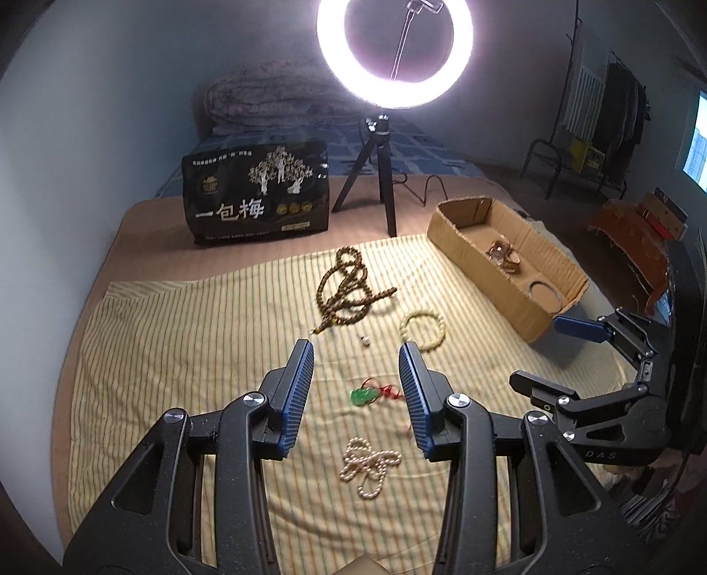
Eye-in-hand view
Question: depth from camera for the small tripod at column 386, row 177
In centimeters, please. Answer in JSON.
Answer: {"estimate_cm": 42.5}

Question: Which object lies further away from the lens, the black printed bag at column 256, row 195 or the green pendant at column 365, row 395? Answer in JSON.
Answer: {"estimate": "black printed bag"}

Question: Is the spot at pixel column 198, row 182 less than 58cm from the camera? Answer in JSON.
Answer: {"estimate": true}

Question: Which object lies further away from the lens, the striped cloth at column 186, row 354 or the rolled quilt at column 265, row 102? Answer in JSON.
Answer: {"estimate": "rolled quilt"}

